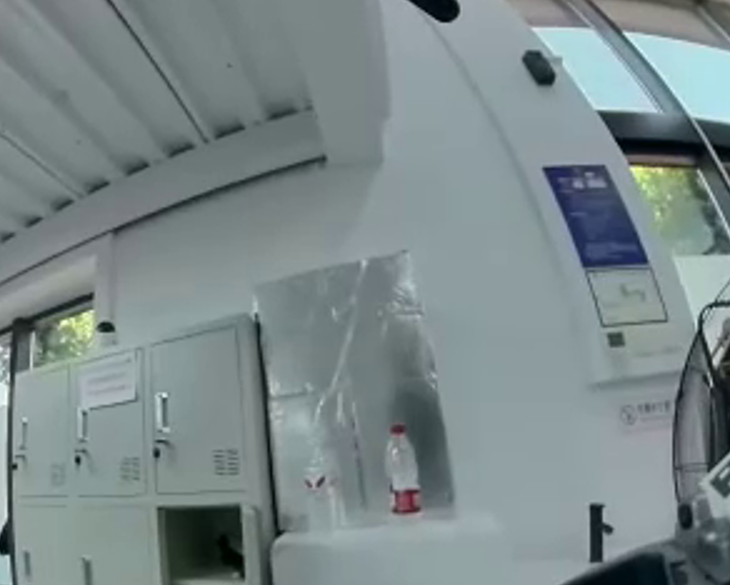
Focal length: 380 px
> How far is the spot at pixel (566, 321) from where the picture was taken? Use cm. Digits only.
136.9
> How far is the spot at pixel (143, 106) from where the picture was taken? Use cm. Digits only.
139.7
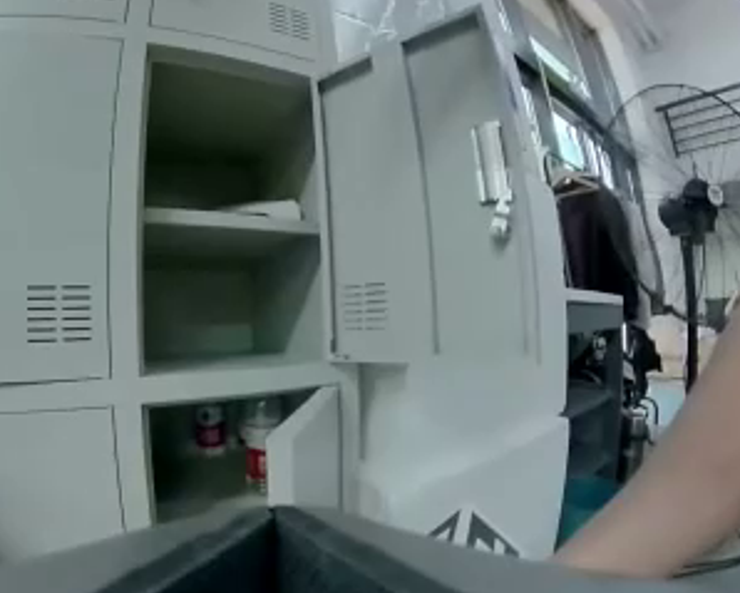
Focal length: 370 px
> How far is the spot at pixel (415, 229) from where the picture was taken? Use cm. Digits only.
44.6
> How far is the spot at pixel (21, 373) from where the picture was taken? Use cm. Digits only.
25.0
